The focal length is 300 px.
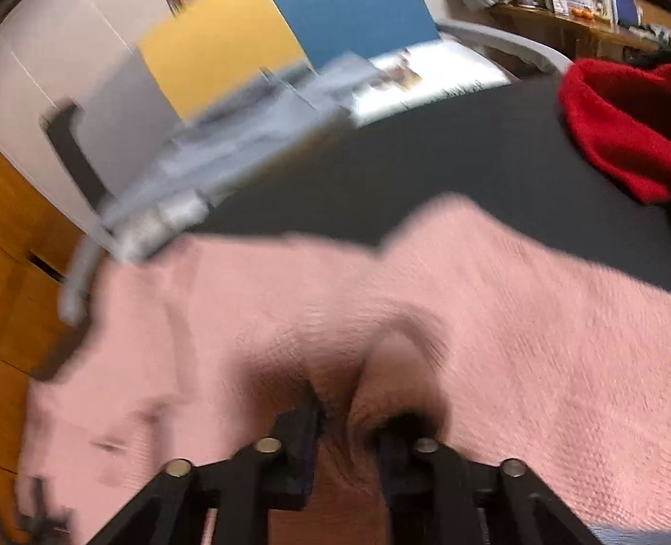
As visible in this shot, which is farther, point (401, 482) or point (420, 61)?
point (420, 61)

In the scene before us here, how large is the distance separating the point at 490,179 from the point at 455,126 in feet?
0.285

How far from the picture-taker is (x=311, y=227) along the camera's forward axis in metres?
0.234

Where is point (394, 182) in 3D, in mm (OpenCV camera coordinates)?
(46, -72, 226)

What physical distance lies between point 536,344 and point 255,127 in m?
0.671

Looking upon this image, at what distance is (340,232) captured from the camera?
0.218 meters

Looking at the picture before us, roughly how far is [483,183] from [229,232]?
0.237m

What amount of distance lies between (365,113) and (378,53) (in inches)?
11.78

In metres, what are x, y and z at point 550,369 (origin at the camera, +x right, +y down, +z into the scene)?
(0.102, 0.043, 0.108)

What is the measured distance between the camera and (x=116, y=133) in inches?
26.08

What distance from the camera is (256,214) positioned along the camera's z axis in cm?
28.5

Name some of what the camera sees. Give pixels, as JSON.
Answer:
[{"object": "red garment", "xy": [625, 131]}]

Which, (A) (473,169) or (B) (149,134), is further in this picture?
(B) (149,134)

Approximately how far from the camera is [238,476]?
2.33 inches

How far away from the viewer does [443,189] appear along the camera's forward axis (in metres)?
0.202

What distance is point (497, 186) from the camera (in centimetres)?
18.4

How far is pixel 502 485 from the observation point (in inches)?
2.05

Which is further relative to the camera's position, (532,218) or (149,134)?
(149,134)
